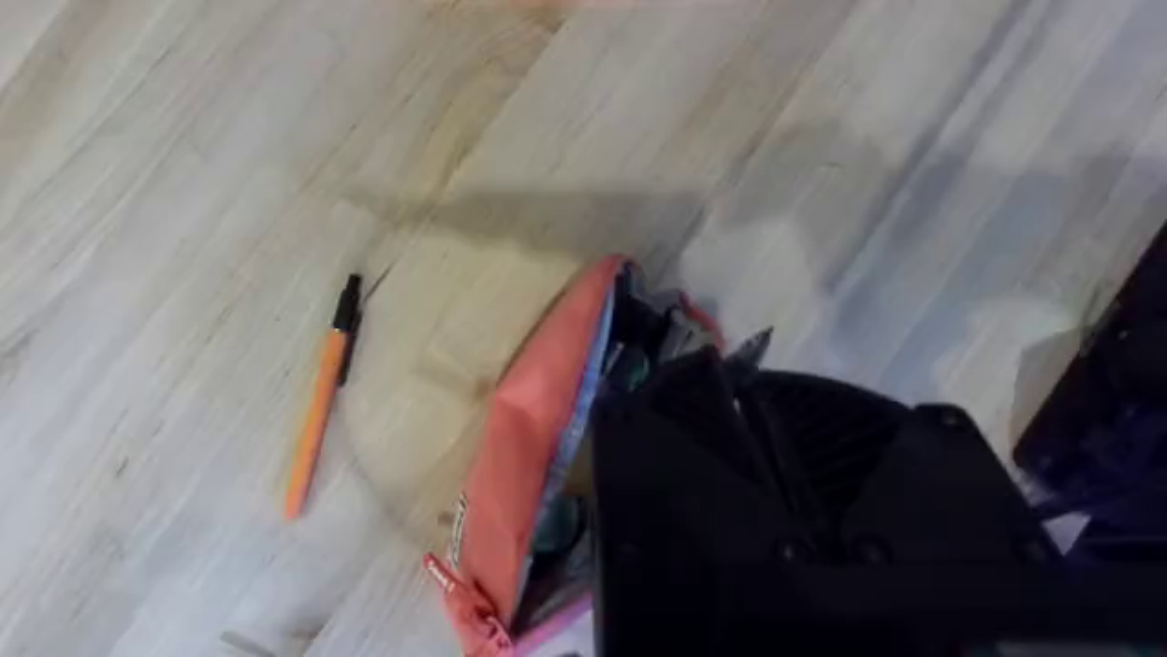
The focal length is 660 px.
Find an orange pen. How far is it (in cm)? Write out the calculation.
Position in the image: (321, 395)
Endpoints: (291, 518), (358, 275)
Span in the image = √((358 − 291)² + (518 − 275)²) = 252 px
Actual span ≈ 14.4 cm
Distance from the camera = focal length × actual span / span in the image = 660 × 14.4 / 252 = 37.7 cm
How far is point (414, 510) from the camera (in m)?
0.390
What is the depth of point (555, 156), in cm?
39.4
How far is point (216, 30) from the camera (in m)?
0.379
